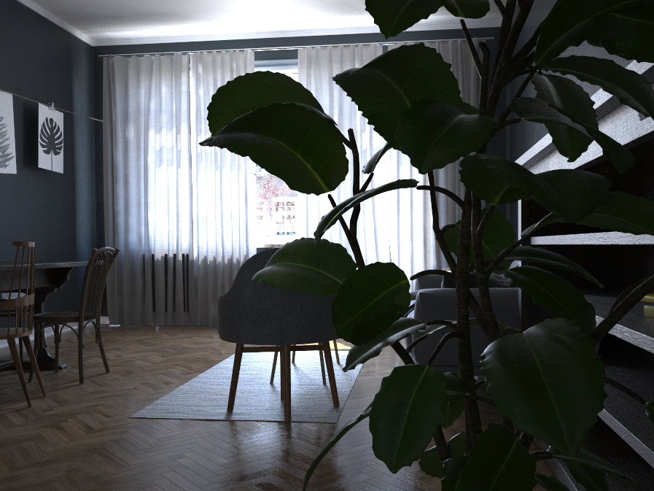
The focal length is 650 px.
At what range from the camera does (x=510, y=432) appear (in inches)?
30.9

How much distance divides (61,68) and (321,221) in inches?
249

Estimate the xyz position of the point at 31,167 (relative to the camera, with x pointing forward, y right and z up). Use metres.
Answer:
(5.84, -2.63, 0.69)

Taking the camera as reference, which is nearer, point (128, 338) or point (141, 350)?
point (141, 350)

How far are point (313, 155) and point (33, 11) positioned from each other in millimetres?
6025

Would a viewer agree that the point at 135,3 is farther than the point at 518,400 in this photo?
Yes

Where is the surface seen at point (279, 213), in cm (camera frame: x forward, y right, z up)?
(690, -50, 34)

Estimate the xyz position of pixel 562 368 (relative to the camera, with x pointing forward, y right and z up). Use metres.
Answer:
(0.63, 0.23, -0.12)

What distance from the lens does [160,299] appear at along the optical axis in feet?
21.9

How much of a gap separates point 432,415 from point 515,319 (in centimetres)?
240

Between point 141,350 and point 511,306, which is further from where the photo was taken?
point 141,350

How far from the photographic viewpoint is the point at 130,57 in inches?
272

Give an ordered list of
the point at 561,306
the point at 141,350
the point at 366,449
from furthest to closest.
the point at 141,350, the point at 366,449, the point at 561,306

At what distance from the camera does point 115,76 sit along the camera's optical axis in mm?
6781

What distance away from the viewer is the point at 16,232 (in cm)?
560

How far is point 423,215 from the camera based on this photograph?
6.31m

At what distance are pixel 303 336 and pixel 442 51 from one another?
13.7 feet

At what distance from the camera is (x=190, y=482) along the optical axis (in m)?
2.23

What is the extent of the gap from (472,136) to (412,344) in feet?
1.37

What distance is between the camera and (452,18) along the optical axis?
6.29 m

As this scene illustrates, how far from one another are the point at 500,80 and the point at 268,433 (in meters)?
2.26

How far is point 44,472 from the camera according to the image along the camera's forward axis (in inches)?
92.5

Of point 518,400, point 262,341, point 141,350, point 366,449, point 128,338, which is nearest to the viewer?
point 518,400
